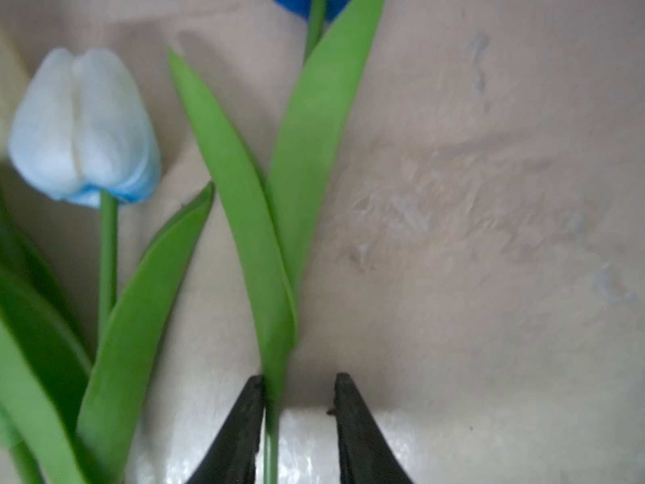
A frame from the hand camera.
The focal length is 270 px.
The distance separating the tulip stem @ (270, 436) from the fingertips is 19 mm.
